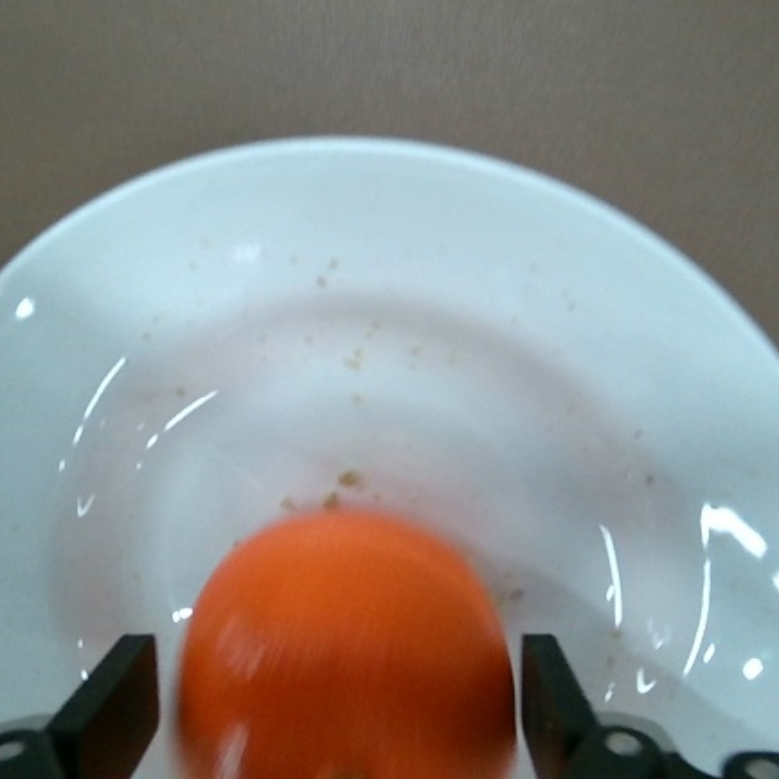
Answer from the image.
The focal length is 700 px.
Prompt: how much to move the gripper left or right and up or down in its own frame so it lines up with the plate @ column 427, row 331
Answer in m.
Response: Move the gripper 0.021 m right and 0.076 m up.

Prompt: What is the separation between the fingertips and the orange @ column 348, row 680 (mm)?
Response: Around 42 mm, I'd say.

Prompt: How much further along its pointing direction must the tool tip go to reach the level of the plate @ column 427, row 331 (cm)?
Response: 1.1 cm along the approach axis.

